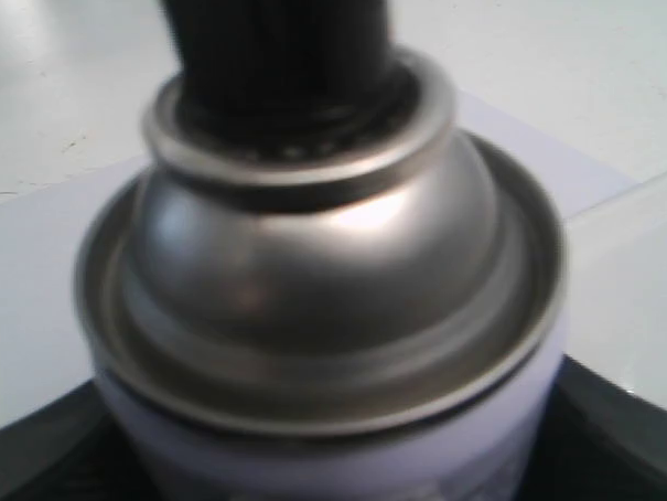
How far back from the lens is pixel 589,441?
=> 9.2 centimeters
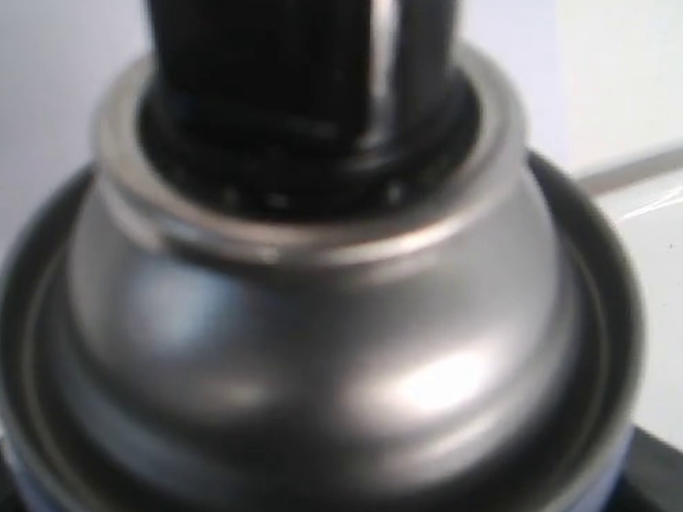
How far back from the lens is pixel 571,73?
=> 26.5 centimeters
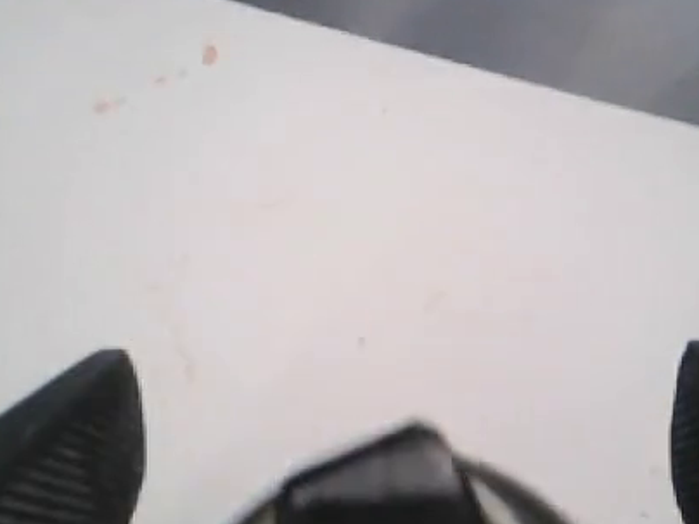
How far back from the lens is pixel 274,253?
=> 33.2 centimeters
